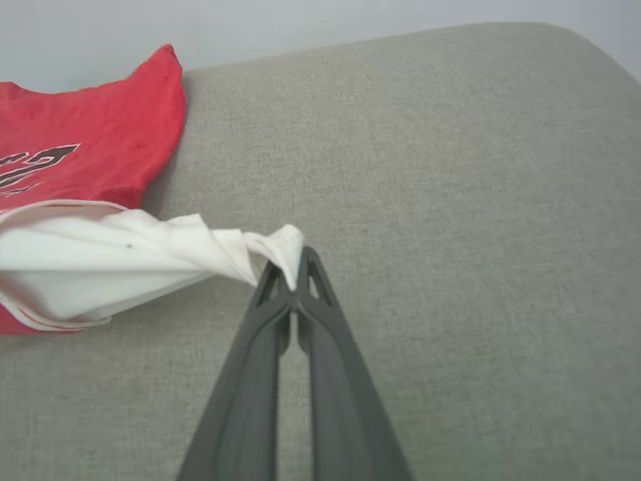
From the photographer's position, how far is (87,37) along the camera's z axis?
45.4 cm

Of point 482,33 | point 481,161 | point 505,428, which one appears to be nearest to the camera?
point 505,428

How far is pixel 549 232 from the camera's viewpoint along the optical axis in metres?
0.208

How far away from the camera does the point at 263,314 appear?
0.076 m

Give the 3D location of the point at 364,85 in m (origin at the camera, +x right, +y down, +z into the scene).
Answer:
(0.041, -0.143, 0.304)

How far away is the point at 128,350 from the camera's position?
7.07 inches

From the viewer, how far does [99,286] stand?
11.6 centimetres

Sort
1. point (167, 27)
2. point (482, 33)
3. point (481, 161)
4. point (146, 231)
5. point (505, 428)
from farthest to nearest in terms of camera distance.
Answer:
point (167, 27)
point (482, 33)
point (481, 161)
point (505, 428)
point (146, 231)

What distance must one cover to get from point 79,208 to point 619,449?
0.848ft

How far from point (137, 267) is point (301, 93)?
252mm

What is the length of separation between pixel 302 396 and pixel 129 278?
103 mm

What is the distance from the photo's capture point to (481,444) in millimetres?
156

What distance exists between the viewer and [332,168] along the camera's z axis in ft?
0.800

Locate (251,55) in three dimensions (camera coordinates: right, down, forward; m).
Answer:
(-0.110, -0.295, 0.509)

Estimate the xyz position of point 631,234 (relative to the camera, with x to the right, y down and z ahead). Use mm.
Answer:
(186, -3, 205)

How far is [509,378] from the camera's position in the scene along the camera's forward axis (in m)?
0.168

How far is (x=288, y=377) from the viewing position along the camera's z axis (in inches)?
6.62

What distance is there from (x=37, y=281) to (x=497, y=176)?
0.865 ft

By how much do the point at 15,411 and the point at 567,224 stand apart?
34.5 centimetres

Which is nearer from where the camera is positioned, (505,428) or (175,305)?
(505,428)

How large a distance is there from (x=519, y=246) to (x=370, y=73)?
21.2 cm

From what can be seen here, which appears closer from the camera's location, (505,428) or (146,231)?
(146,231)

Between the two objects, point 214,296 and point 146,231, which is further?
point 214,296
